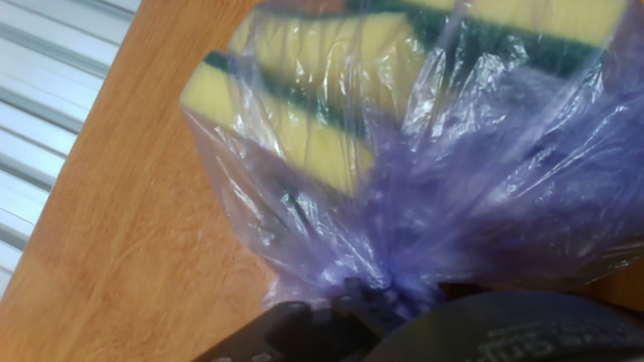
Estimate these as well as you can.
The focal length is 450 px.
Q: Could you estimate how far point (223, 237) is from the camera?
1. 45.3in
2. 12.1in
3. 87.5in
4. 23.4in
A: 2
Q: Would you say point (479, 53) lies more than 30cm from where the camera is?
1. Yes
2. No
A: 2
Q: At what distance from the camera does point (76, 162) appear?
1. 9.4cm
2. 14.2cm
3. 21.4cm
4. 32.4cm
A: 4
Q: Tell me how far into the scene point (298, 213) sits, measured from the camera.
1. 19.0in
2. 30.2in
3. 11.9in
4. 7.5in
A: 4
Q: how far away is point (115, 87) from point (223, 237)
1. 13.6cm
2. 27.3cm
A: 1
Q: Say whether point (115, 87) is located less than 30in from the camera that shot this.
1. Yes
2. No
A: 1
